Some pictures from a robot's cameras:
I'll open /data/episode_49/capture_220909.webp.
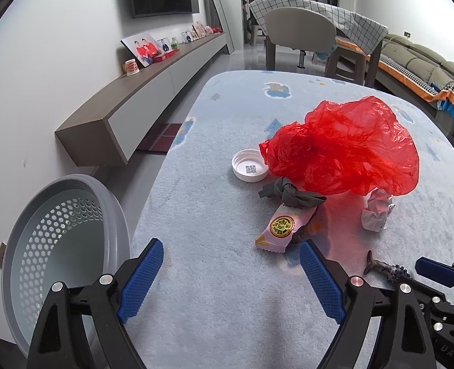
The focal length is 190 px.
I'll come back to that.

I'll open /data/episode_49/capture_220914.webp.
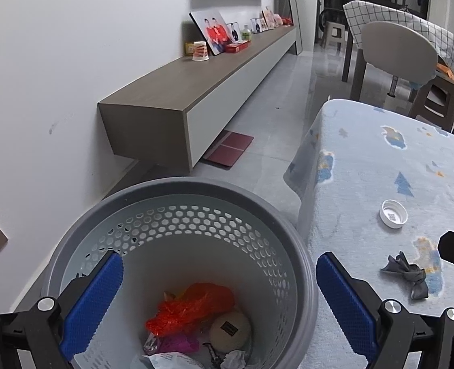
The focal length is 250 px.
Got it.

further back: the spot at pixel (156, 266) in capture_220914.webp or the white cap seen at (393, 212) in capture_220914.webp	The spot at pixel (156, 266) in capture_220914.webp
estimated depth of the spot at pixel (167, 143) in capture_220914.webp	27 inches
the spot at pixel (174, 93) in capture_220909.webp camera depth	37 inches
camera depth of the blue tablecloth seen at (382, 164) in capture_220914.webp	14 inches
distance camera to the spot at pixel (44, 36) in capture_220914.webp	16 inches
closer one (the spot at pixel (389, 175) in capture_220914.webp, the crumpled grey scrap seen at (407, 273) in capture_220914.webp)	The crumpled grey scrap seen at (407, 273) in capture_220914.webp
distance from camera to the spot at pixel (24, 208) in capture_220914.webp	19 inches
